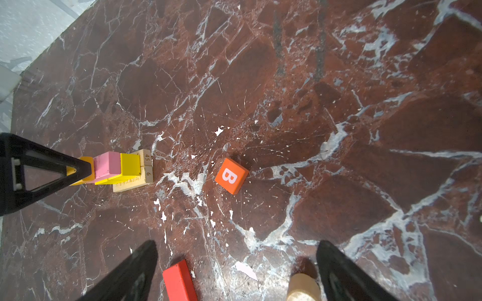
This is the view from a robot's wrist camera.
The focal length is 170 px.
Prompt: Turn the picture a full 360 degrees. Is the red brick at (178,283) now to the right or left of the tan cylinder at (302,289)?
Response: Left.

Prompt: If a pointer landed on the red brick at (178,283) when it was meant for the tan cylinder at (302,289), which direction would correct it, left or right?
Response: Right.

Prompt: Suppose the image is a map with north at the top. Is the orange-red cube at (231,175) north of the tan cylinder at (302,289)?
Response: Yes.

